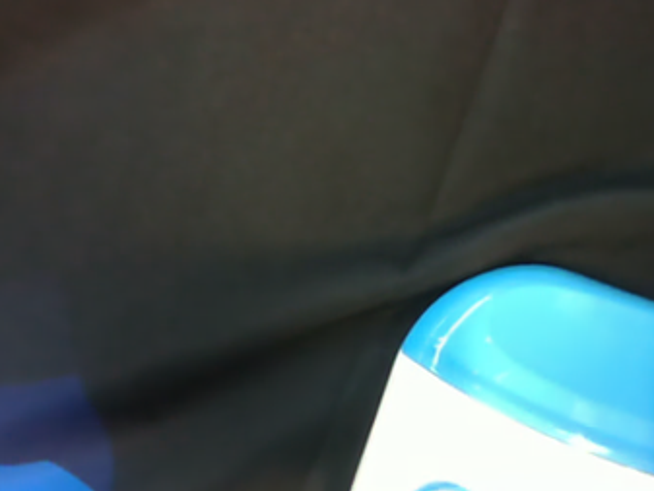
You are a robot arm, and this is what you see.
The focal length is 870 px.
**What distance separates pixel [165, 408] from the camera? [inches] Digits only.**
11.5

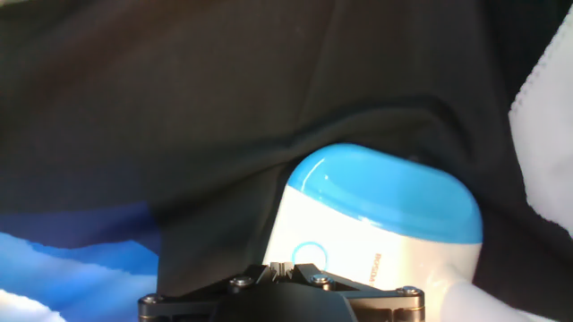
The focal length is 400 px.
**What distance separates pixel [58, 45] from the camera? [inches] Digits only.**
11.0

